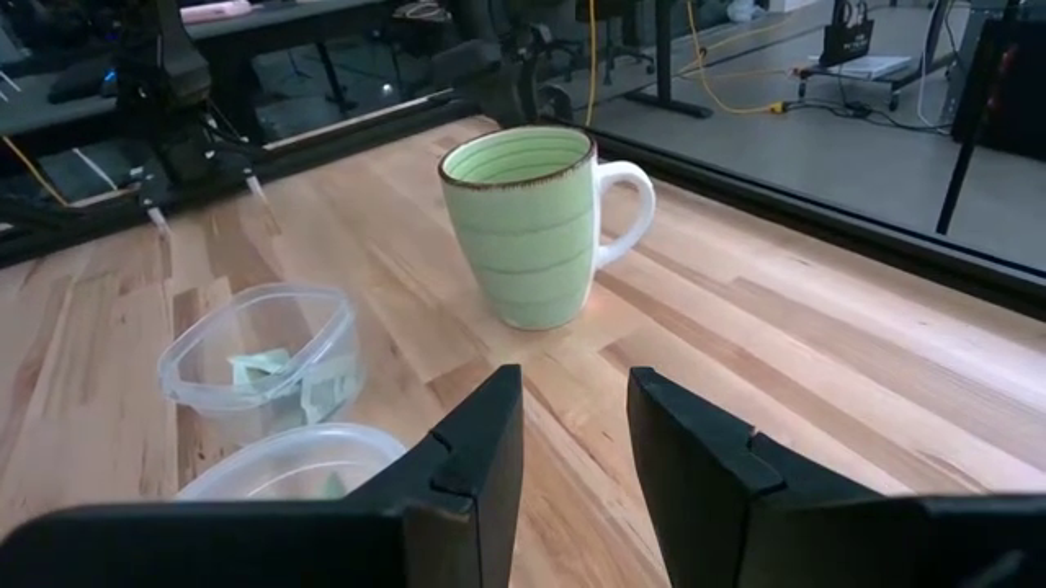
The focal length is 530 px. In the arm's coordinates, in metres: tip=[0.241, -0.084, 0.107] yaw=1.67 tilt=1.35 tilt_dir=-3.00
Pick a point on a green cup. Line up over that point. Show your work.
Green cup: at (535, 270)
Where the gripper would land: below the image
Gap right in the image ~ -0.023 m
Gap up in the image ~ 0.179 m
Image right, in the arm's axes = (cos(yaw), sin(yaw)) = (cos(1.67), sin(1.67)) = (-0.099, 0.995)
Image up, in the arm's axes = (-sin(yaw), cos(yaw)) = (-0.995, -0.099)
Move = gap right * image right + gap up * image up = -0.023 * (-0.099, 0.995) + 0.179 * (-0.995, -0.099) = (-0.176, -0.041) m
New position = tip + move = (0.241, -0.084) + (-0.176, -0.041) = (0.065, -0.125) m
Length of the move = sqrt((-0.176)**2 + (-0.041)**2) = 0.181 m
Lined up to begin with (within 0.02 m)? 0.181 >= 0.02, so no
